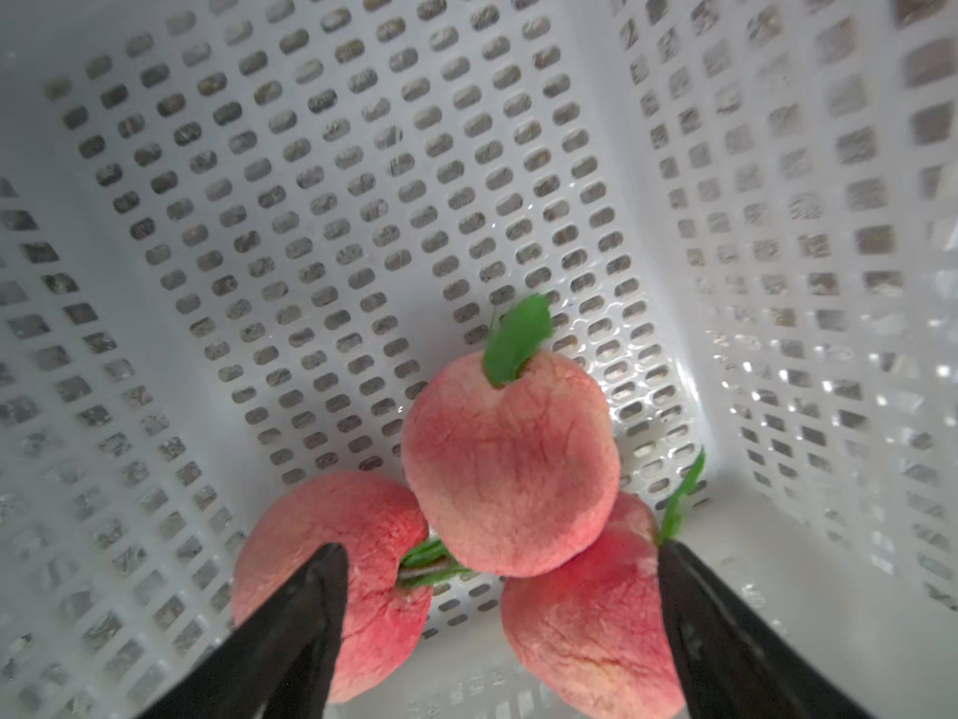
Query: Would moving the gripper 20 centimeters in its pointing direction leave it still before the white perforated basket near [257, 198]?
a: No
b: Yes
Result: a
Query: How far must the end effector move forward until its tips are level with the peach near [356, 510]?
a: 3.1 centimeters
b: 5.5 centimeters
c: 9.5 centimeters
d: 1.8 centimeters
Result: a
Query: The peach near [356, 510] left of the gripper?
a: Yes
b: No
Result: a
